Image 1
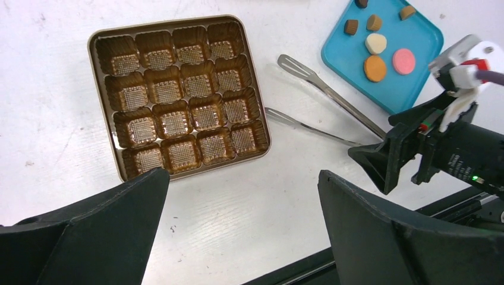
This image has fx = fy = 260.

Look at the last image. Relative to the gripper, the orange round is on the right.
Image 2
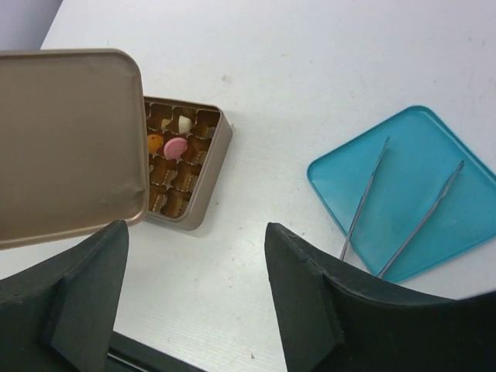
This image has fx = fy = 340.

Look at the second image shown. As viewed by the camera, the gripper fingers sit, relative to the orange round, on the right.
